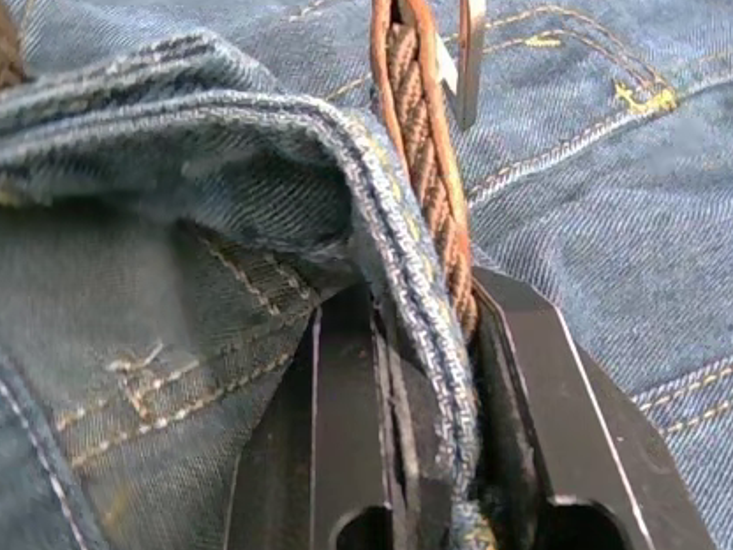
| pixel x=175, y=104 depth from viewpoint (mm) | 86 |
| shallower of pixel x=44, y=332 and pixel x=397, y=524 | pixel x=397, y=524 |
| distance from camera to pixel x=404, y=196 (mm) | 73 |
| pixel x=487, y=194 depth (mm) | 133 |
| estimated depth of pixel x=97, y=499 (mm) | 86 |
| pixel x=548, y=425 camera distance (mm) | 62 |
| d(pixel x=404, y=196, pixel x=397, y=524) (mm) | 33 |
